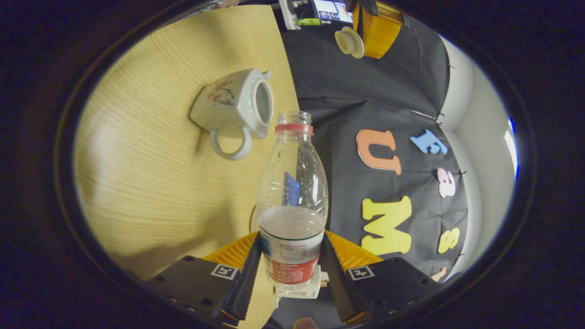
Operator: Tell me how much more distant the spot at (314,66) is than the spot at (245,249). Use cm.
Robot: 70 centimetres
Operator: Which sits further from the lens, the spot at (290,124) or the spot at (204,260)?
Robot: The spot at (290,124)
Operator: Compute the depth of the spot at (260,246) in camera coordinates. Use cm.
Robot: 12 centimetres
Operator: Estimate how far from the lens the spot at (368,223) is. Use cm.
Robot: 60 centimetres
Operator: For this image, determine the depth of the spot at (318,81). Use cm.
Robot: 80 centimetres
